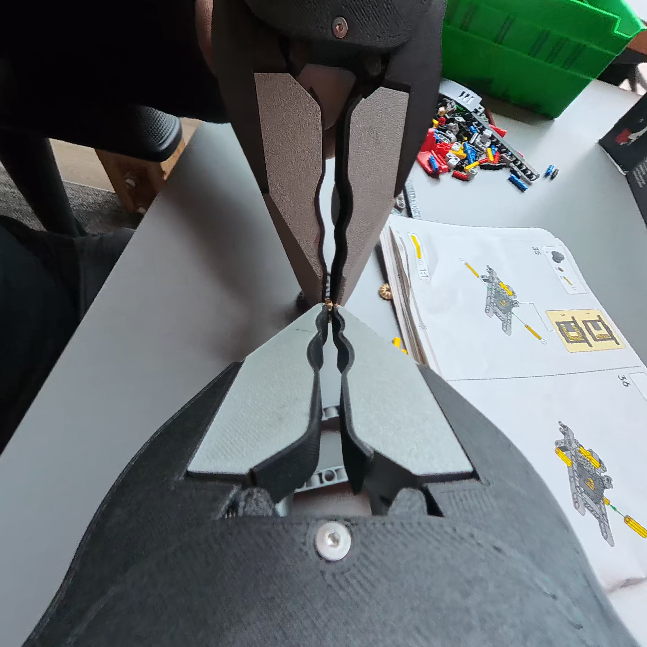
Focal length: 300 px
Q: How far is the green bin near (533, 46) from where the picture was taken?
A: approximately 37 centimeters
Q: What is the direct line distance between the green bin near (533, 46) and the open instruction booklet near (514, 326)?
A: approximately 38 centimeters
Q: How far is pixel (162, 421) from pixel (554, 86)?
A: approximately 58 centimeters
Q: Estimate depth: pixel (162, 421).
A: approximately 16 centimeters
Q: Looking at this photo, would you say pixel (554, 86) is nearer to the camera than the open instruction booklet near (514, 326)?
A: nope
